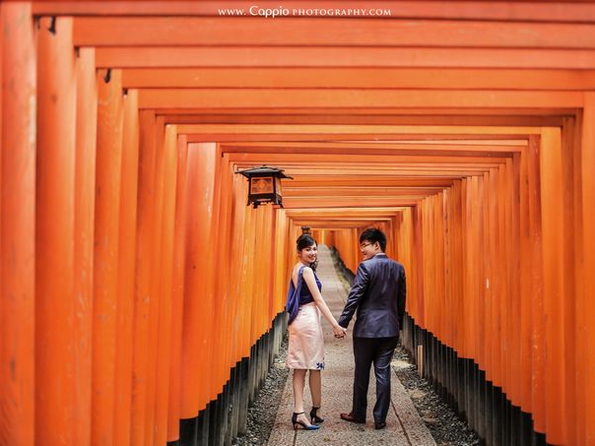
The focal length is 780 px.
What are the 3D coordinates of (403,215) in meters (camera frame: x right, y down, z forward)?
(1.93, -0.14, 14.18)

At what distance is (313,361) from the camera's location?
756cm

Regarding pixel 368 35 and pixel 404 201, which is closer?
pixel 368 35

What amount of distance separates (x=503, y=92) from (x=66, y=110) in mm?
2552

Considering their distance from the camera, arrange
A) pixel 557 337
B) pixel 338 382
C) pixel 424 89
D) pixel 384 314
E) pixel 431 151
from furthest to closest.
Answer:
1. pixel 338 382
2. pixel 384 314
3. pixel 431 151
4. pixel 557 337
5. pixel 424 89

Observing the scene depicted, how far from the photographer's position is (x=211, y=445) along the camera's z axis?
6468mm

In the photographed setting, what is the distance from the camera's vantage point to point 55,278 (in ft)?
9.97

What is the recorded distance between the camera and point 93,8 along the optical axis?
2.95 metres

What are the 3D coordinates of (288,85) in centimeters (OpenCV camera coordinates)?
(-5, -70, 396)

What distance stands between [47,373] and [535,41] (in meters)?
2.44

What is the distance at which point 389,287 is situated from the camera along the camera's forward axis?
7.71m

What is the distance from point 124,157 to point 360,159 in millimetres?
3293

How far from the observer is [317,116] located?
16.2 ft

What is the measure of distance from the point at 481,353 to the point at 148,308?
4.04m

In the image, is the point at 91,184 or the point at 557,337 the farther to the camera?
the point at 557,337

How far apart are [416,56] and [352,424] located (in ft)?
17.5

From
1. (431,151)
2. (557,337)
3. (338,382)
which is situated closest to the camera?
(557,337)

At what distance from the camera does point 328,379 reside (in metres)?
11.2

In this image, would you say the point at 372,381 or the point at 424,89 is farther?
the point at 372,381

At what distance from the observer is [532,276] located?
18.0 ft

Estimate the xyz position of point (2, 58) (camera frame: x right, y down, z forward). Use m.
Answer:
(-1.01, -0.56, 2.67)

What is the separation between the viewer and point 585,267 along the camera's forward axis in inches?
162

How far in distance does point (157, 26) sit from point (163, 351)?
8.14 feet
